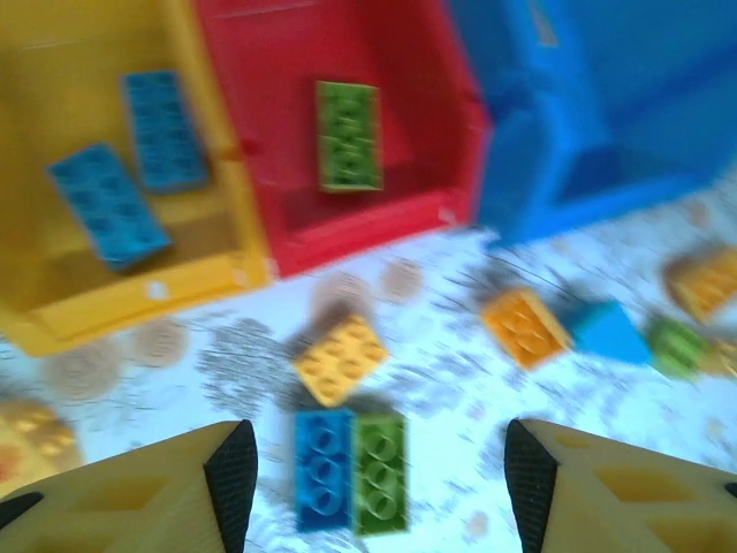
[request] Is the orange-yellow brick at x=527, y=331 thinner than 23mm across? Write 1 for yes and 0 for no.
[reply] 0
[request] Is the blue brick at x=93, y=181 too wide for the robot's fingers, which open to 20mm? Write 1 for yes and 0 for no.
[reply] 1
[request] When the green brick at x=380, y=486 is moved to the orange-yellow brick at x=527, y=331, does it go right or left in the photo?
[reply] Right.
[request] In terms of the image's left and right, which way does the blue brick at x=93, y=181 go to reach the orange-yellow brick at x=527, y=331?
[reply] Right.
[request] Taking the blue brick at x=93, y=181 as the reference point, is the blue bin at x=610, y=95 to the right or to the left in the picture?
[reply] Right.
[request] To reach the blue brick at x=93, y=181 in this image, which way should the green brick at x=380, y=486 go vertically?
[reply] Up.
